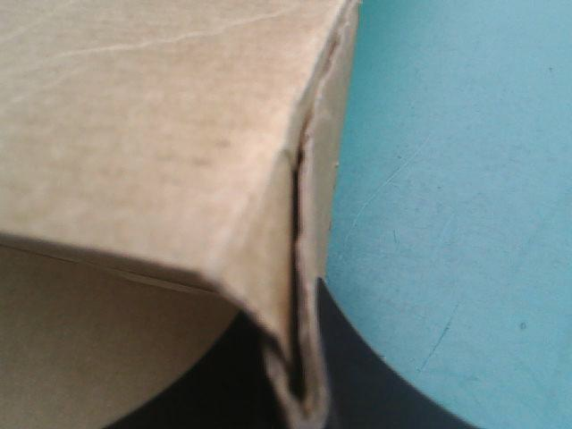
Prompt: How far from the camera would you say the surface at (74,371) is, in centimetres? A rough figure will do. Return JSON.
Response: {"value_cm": 23}

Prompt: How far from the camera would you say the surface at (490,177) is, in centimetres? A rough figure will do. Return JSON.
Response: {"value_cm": 26}

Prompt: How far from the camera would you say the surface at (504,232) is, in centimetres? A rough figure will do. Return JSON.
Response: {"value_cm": 25}

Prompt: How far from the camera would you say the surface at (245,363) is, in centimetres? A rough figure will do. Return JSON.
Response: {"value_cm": 8}

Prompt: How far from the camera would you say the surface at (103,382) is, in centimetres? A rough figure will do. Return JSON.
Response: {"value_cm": 23}

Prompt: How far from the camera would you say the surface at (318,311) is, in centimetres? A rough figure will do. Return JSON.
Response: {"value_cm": 10}

